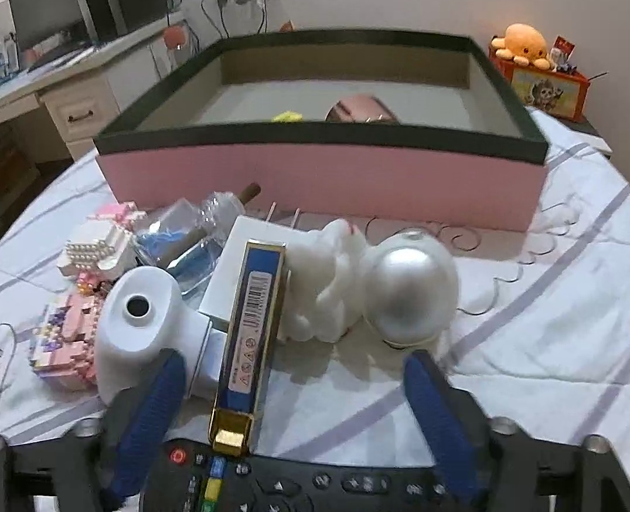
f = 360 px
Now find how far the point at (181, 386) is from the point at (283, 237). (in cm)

8.1cm

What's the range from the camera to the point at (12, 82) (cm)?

102.7cm

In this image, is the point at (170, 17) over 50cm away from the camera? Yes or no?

Yes

